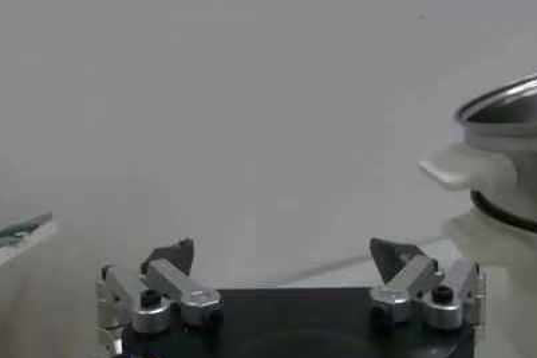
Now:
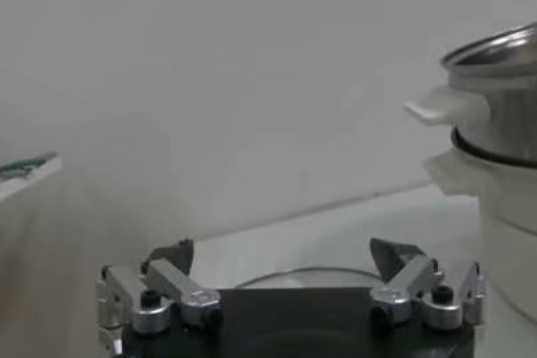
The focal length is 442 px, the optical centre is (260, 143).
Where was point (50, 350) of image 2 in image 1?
out of view
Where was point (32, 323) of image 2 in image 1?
out of view
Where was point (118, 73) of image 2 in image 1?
[116, 129]
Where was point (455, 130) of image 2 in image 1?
[477, 191]
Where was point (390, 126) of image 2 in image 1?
[400, 178]
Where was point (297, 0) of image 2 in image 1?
[299, 52]
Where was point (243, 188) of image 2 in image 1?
[247, 246]
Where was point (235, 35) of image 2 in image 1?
[235, 88]
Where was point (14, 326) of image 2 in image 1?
out of view
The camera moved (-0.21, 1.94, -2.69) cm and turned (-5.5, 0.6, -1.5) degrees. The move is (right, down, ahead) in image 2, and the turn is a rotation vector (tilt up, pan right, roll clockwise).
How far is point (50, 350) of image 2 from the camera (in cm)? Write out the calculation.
In image 1: out of view, so can't triangulate
Estimated depth ≈ 83.4 cm
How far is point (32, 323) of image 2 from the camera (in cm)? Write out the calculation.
In image 1: out of view, so can't triangulate
Estimated depth ≈ 82.4 cm
